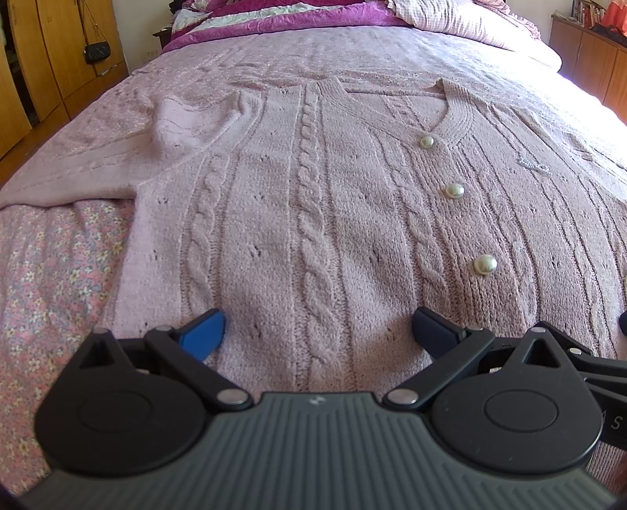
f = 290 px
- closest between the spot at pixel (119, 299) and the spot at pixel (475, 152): the spot at pixel (119, 299)
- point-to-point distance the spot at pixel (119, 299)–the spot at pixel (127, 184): 12.2 cm
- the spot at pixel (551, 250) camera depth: 16.3 cm
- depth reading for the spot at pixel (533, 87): 48.2 cm
